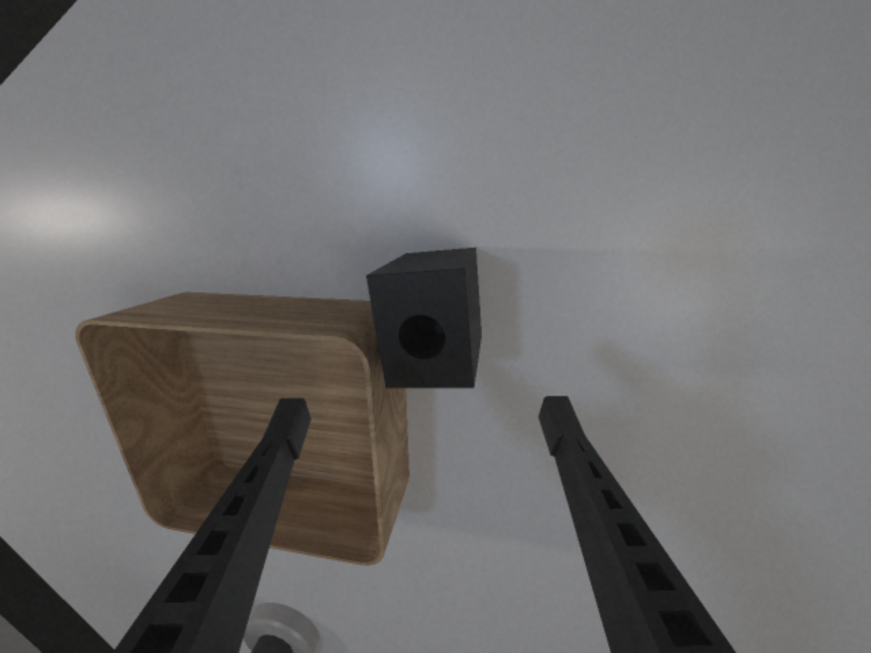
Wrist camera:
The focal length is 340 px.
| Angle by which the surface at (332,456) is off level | 0 deg |
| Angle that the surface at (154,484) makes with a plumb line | 0 deg |
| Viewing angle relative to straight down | 23 deg |
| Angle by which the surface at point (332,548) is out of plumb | 1 deg |
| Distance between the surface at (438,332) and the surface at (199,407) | 252 mm |
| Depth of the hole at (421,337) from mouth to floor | 35 mm |
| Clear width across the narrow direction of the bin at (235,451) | 171 mm |
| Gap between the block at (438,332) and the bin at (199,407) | 9 mm |
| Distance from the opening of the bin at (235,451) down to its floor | 67 mm |
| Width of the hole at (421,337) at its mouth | 24 mm |
